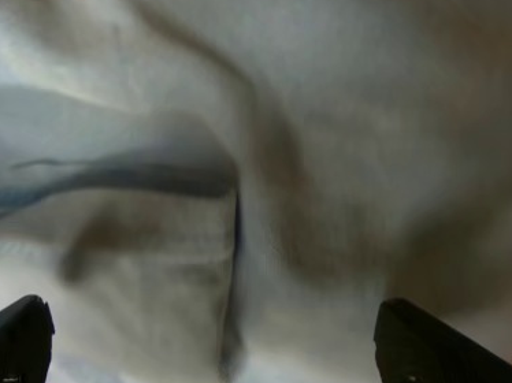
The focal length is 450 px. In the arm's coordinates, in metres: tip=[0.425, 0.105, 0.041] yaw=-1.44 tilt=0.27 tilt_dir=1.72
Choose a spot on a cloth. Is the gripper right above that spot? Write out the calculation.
Cloth: pixel (218, 137)
Where the gripper would land: (248, 224)
Error right in the picture ≈ -0.010 m
Error up in the picture ≈ 0.024 m
Picture right, in the arm's axes = (cos(yaw), sin(yaw)) = (cos(-1.44), sin(-1.44)) = (0.130, -0.991)
Picture up, in the arm's axes = (-sin(yaw), cos(yaw)) = (0.991, 0.130)
Move = error right * picture right + error up * picture up = -0.010 * (0.130, -0.991) + 0.024 * (0.991, 0.130) = (0.022, 0.013) m
Target = tip + move = (0.425, 0.105) + (0.022, 0.013) = (0.447, 0.118) m
Length of the move = sqrt(0.022^2 + 0.013^2) = 0.026 m
Lined up (within 0.02 m)? 0.026 >= 0.02, so no
